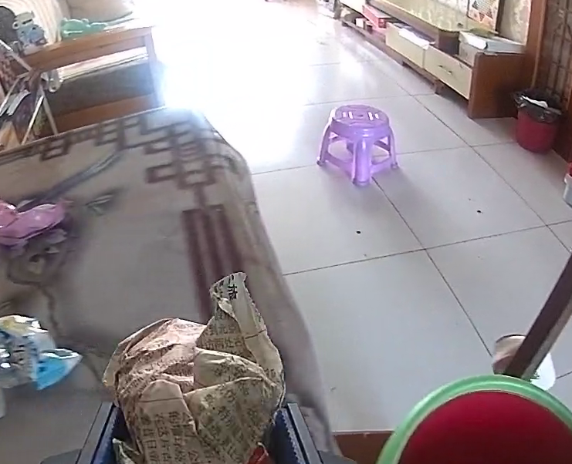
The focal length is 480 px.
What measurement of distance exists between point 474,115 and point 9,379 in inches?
97.08

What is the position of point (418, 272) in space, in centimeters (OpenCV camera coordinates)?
(42.0, 11.7, 146.5)

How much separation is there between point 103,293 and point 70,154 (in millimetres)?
295

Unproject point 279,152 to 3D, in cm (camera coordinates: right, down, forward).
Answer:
(-2.4, -34.0, 203.1)

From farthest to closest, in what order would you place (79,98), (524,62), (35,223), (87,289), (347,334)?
(524,62), (79,98), (347,334), (35,223), (87,289)

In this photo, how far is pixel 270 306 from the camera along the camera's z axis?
38.6 cm

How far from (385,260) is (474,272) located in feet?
0.990

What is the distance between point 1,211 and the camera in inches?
17.09

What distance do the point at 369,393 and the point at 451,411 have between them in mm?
770

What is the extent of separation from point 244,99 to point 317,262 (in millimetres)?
1308

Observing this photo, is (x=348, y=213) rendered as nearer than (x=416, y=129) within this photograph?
Yes

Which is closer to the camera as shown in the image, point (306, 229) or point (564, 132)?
point (306, 229)

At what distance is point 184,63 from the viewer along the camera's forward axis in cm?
298.4

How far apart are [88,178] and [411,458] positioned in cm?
48.4

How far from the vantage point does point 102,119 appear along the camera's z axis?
1959 millimetres

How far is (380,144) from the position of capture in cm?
187.7

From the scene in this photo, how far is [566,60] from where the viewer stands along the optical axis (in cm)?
190.1

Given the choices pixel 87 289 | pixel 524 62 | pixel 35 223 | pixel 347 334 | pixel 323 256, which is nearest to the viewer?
pixel 87 289

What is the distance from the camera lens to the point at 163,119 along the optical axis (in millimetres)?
659

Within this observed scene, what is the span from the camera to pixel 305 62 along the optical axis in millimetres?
2944

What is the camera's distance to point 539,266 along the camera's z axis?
1486 millimetres

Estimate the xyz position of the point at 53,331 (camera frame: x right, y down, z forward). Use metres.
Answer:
(-0.196, 0.082, 0.363)
